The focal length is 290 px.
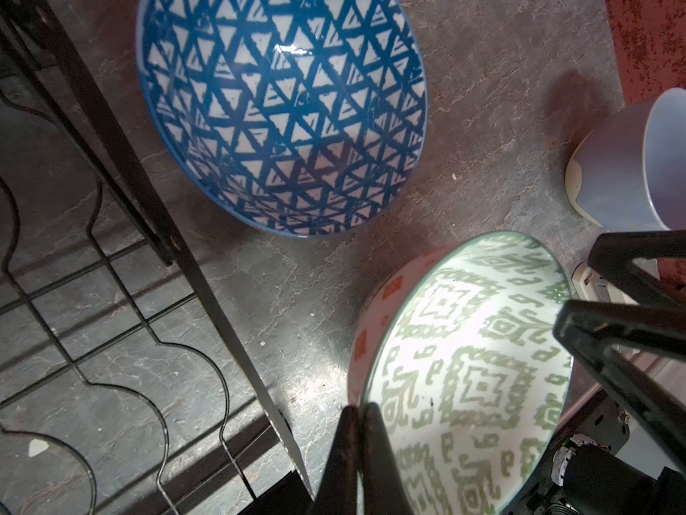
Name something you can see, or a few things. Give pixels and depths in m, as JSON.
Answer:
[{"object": "blue triangle-patterned bowl", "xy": [280, 116], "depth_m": 0.161}, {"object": "green-patterned bowl", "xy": [468, 370], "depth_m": 0.162}]

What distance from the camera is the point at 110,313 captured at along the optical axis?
0.18 m

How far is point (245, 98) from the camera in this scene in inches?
5.96

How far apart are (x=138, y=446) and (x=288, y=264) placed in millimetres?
137

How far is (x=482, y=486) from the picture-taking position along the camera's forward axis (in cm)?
13.9

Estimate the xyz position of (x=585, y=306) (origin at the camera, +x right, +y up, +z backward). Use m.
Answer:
(0.079, -0.015, -0.089)

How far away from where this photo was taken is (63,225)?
0.559ft

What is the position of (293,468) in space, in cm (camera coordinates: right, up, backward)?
(-3.6, -14.3, -21.4)

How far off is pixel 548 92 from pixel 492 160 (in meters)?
0.10

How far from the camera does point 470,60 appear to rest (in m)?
0.25

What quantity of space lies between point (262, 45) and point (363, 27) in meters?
0.05

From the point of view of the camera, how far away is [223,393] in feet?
0.65

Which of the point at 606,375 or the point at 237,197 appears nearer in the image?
the point at 606,375

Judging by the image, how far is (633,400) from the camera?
0.08 metres

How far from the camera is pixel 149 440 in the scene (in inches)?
7.35

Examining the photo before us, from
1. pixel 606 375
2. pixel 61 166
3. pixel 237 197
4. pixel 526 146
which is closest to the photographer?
pixel 606 375

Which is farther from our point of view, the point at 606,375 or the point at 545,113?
the point at 545,113

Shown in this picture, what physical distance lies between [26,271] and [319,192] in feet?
0.53
